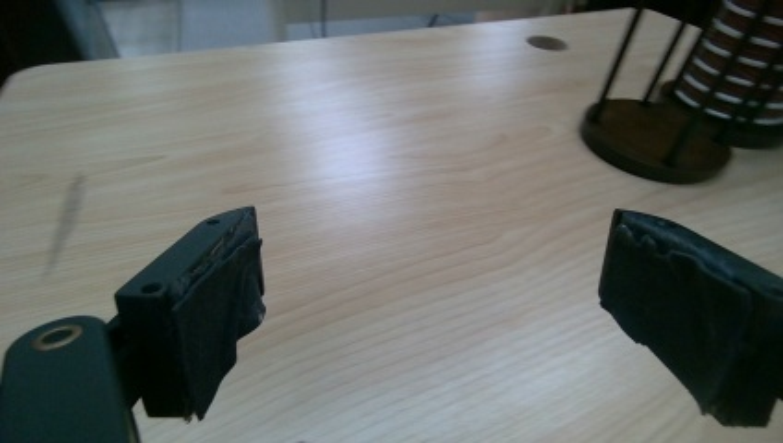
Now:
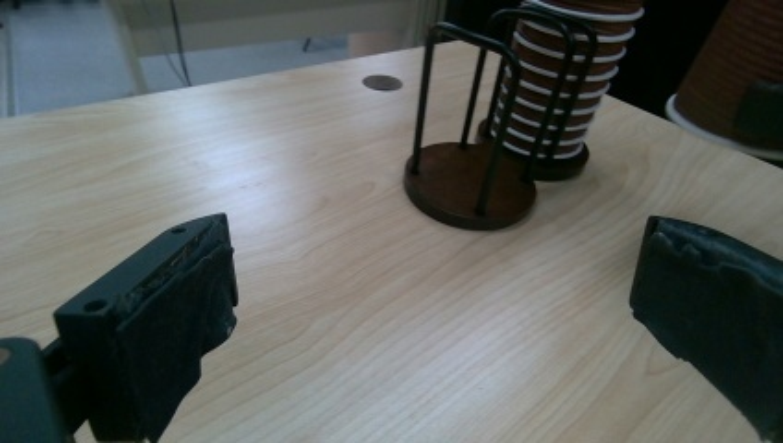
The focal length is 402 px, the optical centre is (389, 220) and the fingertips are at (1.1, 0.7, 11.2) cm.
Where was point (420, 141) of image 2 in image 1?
[606, 91]
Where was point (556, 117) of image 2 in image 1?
[775, 75]
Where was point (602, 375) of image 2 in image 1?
out of view
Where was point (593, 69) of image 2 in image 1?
out of view
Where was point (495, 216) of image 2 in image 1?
[687, 169]
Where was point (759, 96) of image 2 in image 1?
out of view
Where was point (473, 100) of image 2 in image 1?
[664, 62]
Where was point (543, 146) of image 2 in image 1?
[747, 109]
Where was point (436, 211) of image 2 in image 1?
[620, 157]
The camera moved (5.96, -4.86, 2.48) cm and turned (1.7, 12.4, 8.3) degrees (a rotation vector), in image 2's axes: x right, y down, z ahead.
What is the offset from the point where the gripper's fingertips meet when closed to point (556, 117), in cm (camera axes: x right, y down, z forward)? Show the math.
Match in image 1: (775, 75)
Lens distortion: small
Corrected for the turn = (775, 75) rotated by (-1.7, -12.4, -8.3) degrees = (613, 69)
Parallax in x = 613 - 556 = 57 px
Pixels from centre = 613 - 389 = 224 px
Depth = (focal length * move right - pixels from centre * move ahead) / parallax = (402 * 5.96 - 224 * 2.48) / 57 = (2395.92 - 555.52) / 57 = 1840.4 / 57 = 32.3 cm
Right of the camera ≈ 13.6 cm
Down from the camera ≈ -8.4 cm
From the fingertips = (right, down, depth) - fingertips = (13.6, -8.4, 32.3) - (1.1, 0.7, 11.2) = (12.5, -9.1, 21.1) cm
Between the fingers? no
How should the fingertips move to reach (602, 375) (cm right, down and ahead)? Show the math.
Match in image 1: out of view, so can't triangulate
Depth by eye ≈ 21.3 cm
Right of the camera = (x - centre x) * depth / focal length = (602 - 389) * 21.3 / 402 = 11.3 cm
Down from the camera = (y - centre y) * depth / focal length = (375 - 220) * 21.3 / 402 = 8.2 cm
From the fingertips = (right, down, depth) - fingertips = (11.3, 8.2, 21.3) - (1.1, 0.7, 11.2) = (10.2, 7.5, 10.1) cm
Between the fingers? no
